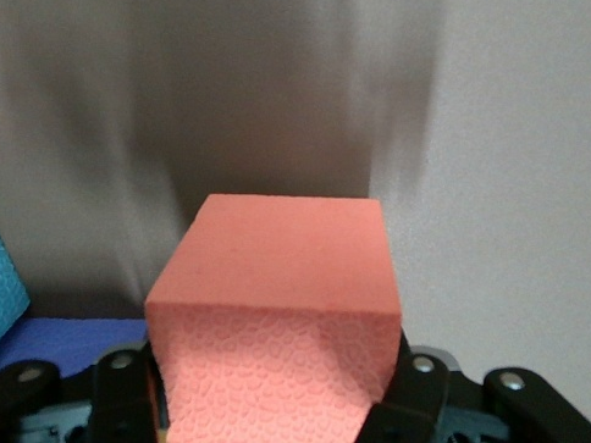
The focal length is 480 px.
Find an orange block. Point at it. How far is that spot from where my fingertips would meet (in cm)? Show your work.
Where the fingertips would meet: pixel (286, 334), depth ≈ 16.4 cm
Orange block: pixel (272, 305), depth ≈ 10.7 cm
Ahead = object depth − fingertip depth = 10.7 − 16.4 = -5.7 cm
Right of the fingertips ≈ 0.0 cm
Down from the fingertips ≈ -2.8 cm
Straight-line distance = √(ahead² + right² + down²) = √((-5.7)² + 0.0² + (-2.8)²) = 6.4 cm
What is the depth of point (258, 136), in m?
0.167
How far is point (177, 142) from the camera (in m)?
0.167
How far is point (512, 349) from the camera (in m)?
0.203
